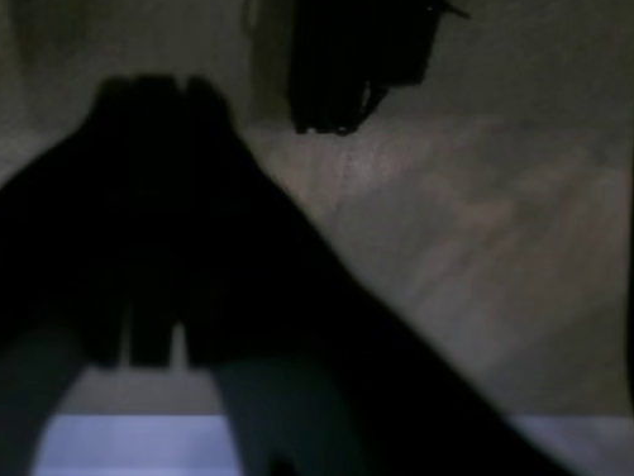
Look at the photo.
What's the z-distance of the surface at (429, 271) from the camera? approximately 1.054 m
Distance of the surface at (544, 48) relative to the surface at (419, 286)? approximately 0.399 m
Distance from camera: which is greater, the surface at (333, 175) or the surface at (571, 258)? the surface at (571, 258)
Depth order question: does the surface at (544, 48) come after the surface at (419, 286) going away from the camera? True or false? false
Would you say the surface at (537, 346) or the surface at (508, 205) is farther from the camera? the surface at (537, 346)
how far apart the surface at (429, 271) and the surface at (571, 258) approximately 0.191 m
